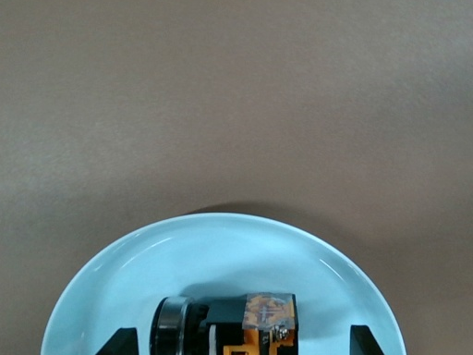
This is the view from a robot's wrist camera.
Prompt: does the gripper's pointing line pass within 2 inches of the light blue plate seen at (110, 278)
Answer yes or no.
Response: No

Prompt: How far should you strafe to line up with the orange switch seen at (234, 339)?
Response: 0.2 inches to the left

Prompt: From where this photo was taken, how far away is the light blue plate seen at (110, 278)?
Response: 7.4 inches

